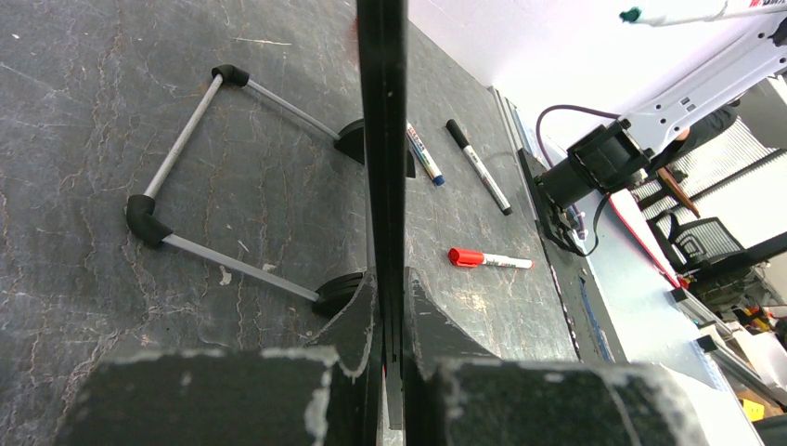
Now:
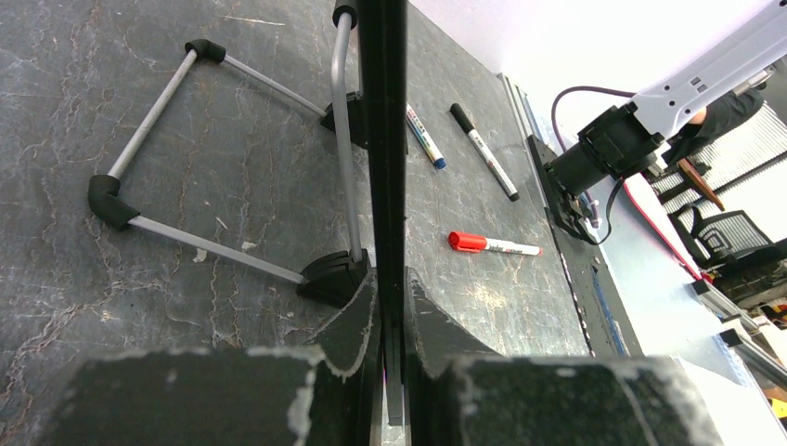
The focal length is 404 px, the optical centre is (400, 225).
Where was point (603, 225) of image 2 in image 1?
[590, 236]
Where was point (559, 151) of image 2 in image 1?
[546, 164]
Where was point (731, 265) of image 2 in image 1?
[706, 270]
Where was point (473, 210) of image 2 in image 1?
[470, 225]
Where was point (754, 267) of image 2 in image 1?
[726, 272]
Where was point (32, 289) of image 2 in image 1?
[78, 316]
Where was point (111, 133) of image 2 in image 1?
[139, 160]
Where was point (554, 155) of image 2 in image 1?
[543, 168]
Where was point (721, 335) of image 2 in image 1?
[698, 341]
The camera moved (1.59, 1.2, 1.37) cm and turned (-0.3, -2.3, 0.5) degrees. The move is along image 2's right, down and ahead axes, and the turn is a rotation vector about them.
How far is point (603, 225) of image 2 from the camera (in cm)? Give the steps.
Match in image 1: (590, 236)
Lens distortion: small
Without the rotation = (590, 236) rotated by (0.3, 2.3, -0.5) degrees = (610, 232)
Shift in x = 610 - 603 = 7 px, too small to triangulate
Depth ≈ 64.3 cm
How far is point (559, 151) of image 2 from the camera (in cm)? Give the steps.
Match in image 1: (546, 164)
Lens distortion: small
Without the rotation = (546, 164) rotated by (0.3, 2.3, -0.5) degrees = (564, 160)
Shift in y = 160 - 151 = 9 px, too small to triangulate
Depth ≈ 72.7 cm
